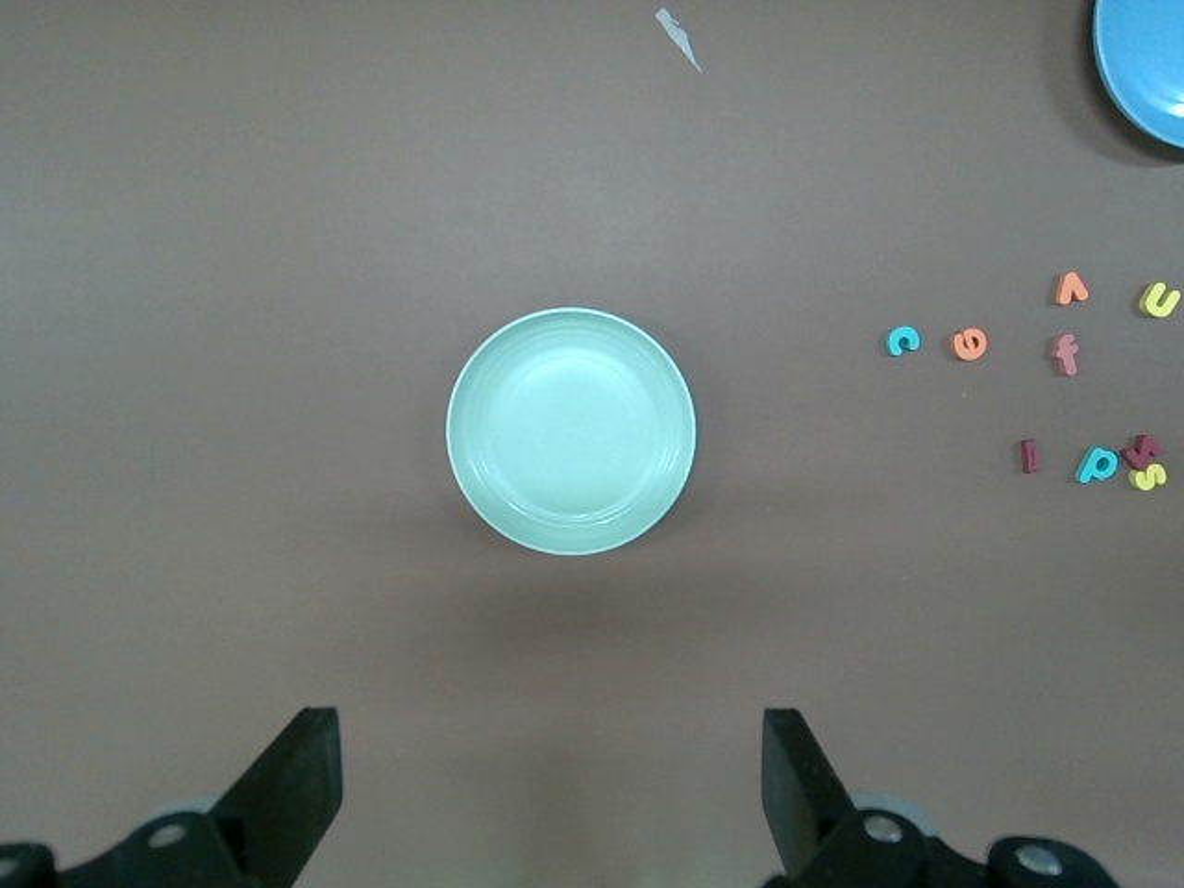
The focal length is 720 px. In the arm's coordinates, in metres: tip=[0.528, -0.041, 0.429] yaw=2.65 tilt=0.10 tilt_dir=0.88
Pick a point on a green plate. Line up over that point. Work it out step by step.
Green plate: at (568, 407)
Going straight down, the gripper lands at: (595, 429)
Error right in the image: about -0.021 m
Error up in the image: about 0.018 m
Image right, in the arm's axes = (cos(yaw), sin(yaw)) = (cos(2.65), sin(2.65)) = (-0.882, 0.472)
Image up, in the arm's axes = (-sin(yaw), cos(yaw)) = (-0.472, -0.882)
Move = error right * image right + error up * image up = -0.021 * (-0.882, 0.472) + 0.018 * (-0.472, -0.882) = (0.010, -0.026) m
Goal = tip + move = (0.528, -0.041) + (0.010, -0.026) = (0.538, -0.067) m
Distance to move = sqrt(0.010^2 + (-0.026)^2) = 0.028 m
Lined up already (within 0.02 m)? 0.028 >= 0.02, so no
